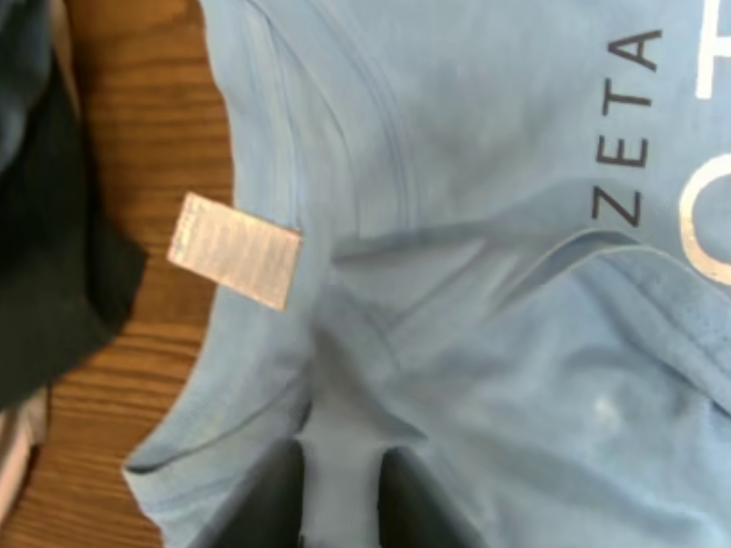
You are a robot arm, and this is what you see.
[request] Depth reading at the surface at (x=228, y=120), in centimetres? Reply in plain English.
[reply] 20.3cm.
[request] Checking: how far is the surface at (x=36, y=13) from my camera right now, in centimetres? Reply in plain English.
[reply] Estimated at 16.8cm.
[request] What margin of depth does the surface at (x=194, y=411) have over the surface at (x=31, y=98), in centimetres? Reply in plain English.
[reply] 3.4cm, approximately.
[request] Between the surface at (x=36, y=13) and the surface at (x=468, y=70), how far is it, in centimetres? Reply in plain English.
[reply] Straight line: 13.4cm.
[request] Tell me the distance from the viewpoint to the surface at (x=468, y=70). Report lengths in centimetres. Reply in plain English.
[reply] 18.5cm.
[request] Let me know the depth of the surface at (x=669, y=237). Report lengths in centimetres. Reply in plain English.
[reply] Roughly 17.6cm.
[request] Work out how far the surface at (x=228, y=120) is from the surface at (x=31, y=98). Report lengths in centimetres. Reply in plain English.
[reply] They're about 6.3cm apart.
